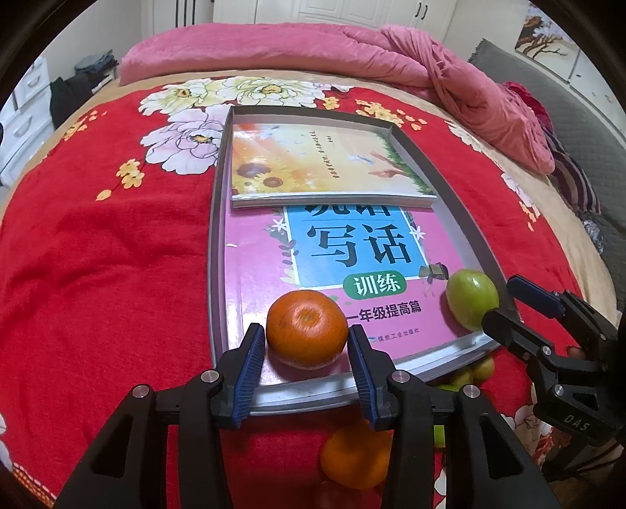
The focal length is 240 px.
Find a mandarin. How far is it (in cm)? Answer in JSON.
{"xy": [307, 329], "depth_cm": 10.0}
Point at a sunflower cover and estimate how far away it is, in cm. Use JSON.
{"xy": [321, 165], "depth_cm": 21.8}
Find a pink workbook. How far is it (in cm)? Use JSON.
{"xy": [352, 270], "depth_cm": 16.9}
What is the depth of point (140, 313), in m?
0.129
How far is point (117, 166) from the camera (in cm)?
17.6
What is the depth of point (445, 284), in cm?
18.0
